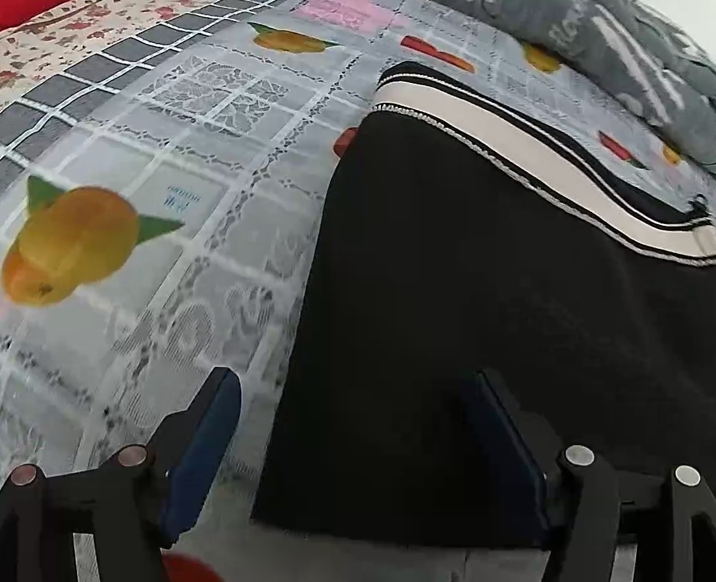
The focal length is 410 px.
- In this picture, how far from the camera is point 132,469 (mm)? Just the number.
= 69
- Which is farther from the spot the photo was taken from, the bed at 204,130 or point 86,345?
= bed at 204,130
- How long would a straight line from point 329,99 to the bed at 204,130 be (mm)? Just the number.
= 87
- Can you tell me which is farther away, point 151,418 or point 329,99?
= point 329,99
- Checking: how far is point 401,87 from my camera right now (mm)? Just the number.
= 204
- Is point 373,548 at a shallower depth than point 345,32? (yes/no)
= yes
